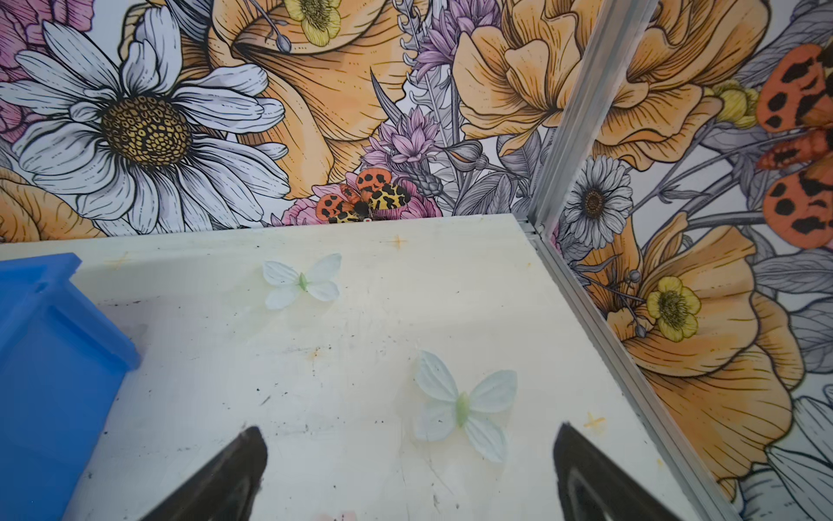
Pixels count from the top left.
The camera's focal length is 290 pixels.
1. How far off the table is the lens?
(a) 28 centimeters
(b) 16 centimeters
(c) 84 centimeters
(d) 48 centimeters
(a)
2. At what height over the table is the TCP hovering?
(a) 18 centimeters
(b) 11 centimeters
(a)
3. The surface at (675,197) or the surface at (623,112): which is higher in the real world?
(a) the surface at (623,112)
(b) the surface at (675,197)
(a)
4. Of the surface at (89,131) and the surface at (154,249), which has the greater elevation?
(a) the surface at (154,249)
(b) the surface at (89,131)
(b)
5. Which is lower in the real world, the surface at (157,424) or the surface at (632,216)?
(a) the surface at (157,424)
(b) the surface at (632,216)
(a)
